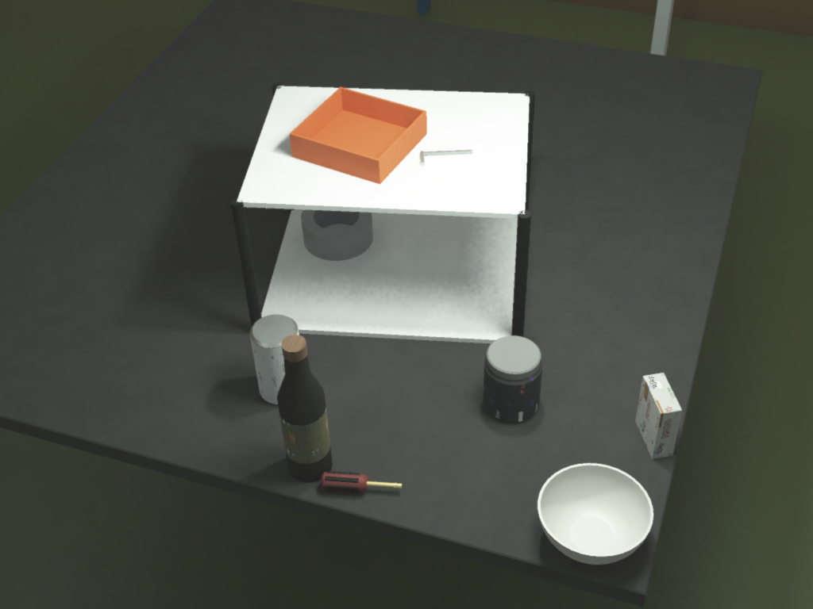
(1) Distance, the screwdriver seen at (350,482) to the hex key seen at (442,153)?
1) 0.29 m
2) 0.49 m
3) 0.81 m
4) 0.17 m
Solution: 2
(2) How far is the screwdriver seen at (350,482) from me, looking through this camera?
1) 1.44 m
2) 2.31 m
3) 0.89 m
Solution: 1
(3) how far away is the tray seen at (359,135) from the surface at (361,82)
1) 0.96 m
2) 0.61 m
3) 1.51 m
4) 0.39 m
Solution: 2
(4) How far back is the surface at (445,9) relative to the tray seen at (359,135), as seen by the camera?
1) 13.61 m
2) 7.35 m
3) 2.15 m
4) 3.97 m
Solution: 3
(5) what is distance of the hex key seen at (442,153) to the camera
1) 4.94 m
2) 1.58 m
3) 8.76 m
4) 2.79 m
Solution: 2
(6) What's the distance to the surface at (361,82) from the camera position?
1) 3.50 m
2) 2.20 m
3) 5.57 m
Solution: 2
(7) How far from the camera would you say the surface at (456,354) is?
1) 1.63 m
2) 0.78 m
Solution: 1
(8) Order the surface at (717,43) and the surface at (747,460) by distance to the camera: which is closest?
1) the surface at (717,43)
2) the surface at (747,460)
Solution: 2
